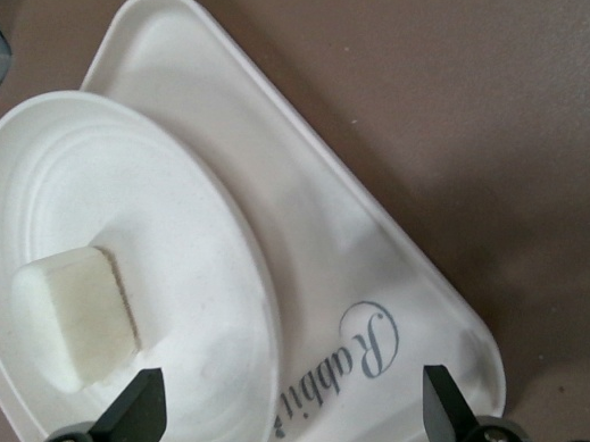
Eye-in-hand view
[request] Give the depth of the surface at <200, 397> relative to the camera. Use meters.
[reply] 0.23 meters
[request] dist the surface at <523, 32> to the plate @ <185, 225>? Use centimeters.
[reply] 16 centimeters
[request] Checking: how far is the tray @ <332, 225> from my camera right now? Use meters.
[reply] 0.17 meters
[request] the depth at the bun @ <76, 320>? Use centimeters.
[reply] 22 centimeters
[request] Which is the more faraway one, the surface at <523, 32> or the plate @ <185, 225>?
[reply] The plate @ <185, 225>
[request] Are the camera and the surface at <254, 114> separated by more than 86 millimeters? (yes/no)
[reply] Yes
